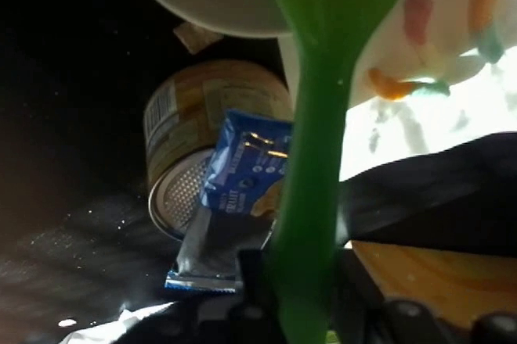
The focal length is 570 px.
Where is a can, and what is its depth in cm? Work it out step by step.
Pixel: (218, 86)
Edge pixels: (148, 187), (258, 65)
Size in the image = √((258 - 148)² + (187 - 65)²) = 164 px
Physical size ≈ 8.3 cm
Distance from the camera = focal length × physical size / size in the image = 570 × 8.3 / 164 = 28.8 cm
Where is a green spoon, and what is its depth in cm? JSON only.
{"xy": [337, 0], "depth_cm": 14.6}
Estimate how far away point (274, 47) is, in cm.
29.2
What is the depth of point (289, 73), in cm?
29.2
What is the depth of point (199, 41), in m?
0.29
